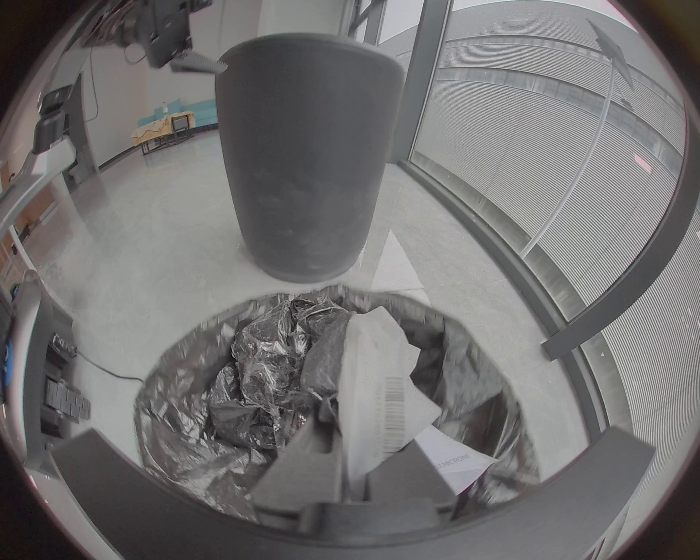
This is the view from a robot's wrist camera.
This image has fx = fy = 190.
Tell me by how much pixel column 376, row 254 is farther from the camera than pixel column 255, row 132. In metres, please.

around 0.355 m

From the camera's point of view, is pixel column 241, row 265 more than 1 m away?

no

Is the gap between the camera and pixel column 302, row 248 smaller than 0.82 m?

yes

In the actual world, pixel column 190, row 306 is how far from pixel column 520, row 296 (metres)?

around 0.961 m

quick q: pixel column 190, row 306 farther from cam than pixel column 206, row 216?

no

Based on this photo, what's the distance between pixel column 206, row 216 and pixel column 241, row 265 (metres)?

around 0.338 m

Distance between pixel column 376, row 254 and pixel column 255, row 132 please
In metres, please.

around 0.425 m

